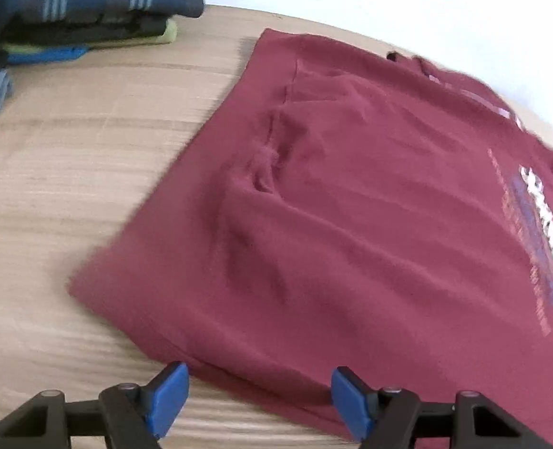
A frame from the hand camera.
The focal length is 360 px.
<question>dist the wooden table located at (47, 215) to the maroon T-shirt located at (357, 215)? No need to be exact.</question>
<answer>9 in</answer>
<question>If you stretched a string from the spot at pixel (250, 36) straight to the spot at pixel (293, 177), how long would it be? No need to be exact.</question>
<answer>13 in</answer>
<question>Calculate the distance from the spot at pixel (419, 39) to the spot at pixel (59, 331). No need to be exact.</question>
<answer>31 in</answer>
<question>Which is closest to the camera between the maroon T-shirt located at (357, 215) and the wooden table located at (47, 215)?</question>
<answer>The wooden table</answer>
